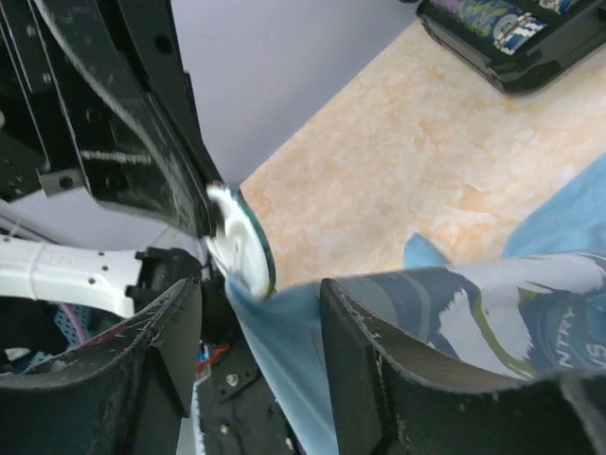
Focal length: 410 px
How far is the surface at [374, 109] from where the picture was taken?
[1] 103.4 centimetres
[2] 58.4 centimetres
2
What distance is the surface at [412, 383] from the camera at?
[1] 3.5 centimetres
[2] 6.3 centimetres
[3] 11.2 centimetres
2
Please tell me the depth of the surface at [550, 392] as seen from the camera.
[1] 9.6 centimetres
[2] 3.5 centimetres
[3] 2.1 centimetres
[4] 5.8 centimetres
2
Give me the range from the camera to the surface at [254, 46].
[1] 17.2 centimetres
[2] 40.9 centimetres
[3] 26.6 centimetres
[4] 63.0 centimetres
4
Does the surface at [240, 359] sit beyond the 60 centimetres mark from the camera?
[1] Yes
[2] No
2
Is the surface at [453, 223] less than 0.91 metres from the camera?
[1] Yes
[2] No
1
